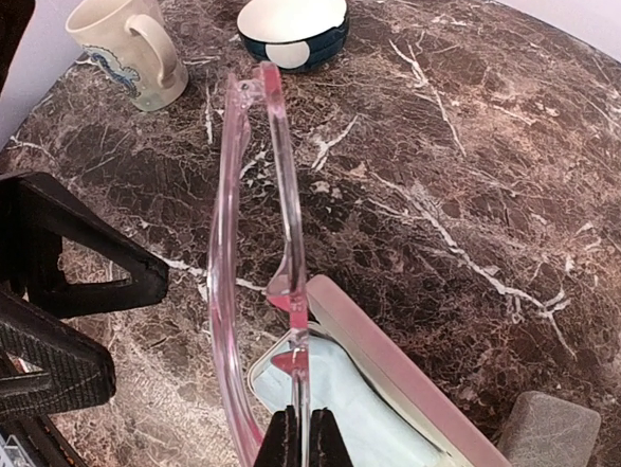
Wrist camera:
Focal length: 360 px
Q1. Looking at this photo, what's the depth of the open pink case seen at column 396, row 373?
Options: 0.167 meters | 0.088 meters
A1. 0.167 meters

Q2. Checking: how far is the open pink case seen at column 396, row 373 from the surface at column 367, row 138?
Options: 0.115 meters | 0.218 meters
A2. 0.218 meters

Q3. From the camera's viewpoint, is the surface at column 193, row 97 closer in than the surface at column 179, row 339?
Options: Yes | No
A3. No

